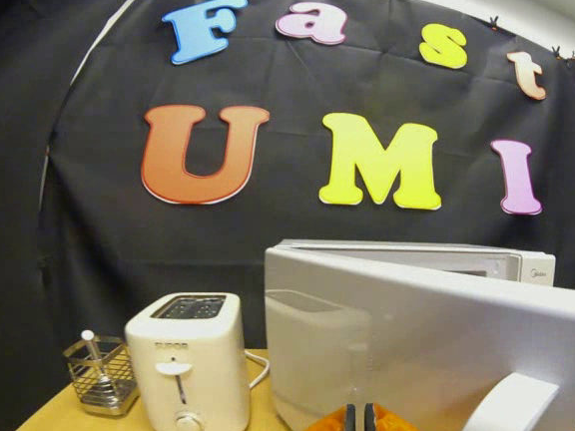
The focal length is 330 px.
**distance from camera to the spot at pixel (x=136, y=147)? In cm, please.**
Its depth is about 76.0 centimeters.

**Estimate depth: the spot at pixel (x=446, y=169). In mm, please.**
Approximately 853 millimeters.

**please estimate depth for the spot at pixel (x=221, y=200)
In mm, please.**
I'd say 779 millimeters.

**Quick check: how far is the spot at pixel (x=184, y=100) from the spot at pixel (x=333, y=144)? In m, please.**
Close to 0.439 meters.

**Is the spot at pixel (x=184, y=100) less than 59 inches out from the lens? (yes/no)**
Yes

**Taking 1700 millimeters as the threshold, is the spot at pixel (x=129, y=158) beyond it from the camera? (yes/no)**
No

